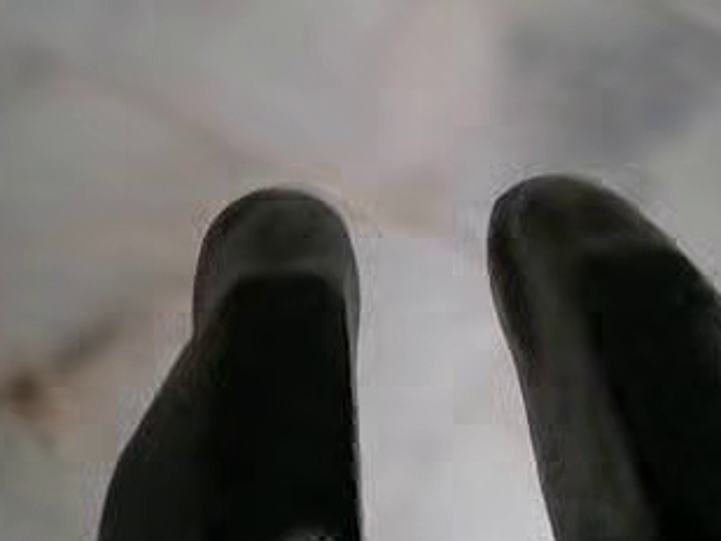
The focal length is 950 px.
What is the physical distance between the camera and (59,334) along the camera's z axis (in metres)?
0.634

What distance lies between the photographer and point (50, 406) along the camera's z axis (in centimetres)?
62.7

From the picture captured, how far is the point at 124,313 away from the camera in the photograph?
642mm

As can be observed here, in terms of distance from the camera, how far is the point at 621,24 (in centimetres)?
74.6

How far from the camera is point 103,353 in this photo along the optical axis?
25.05 inches

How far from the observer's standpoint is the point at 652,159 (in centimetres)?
74.0
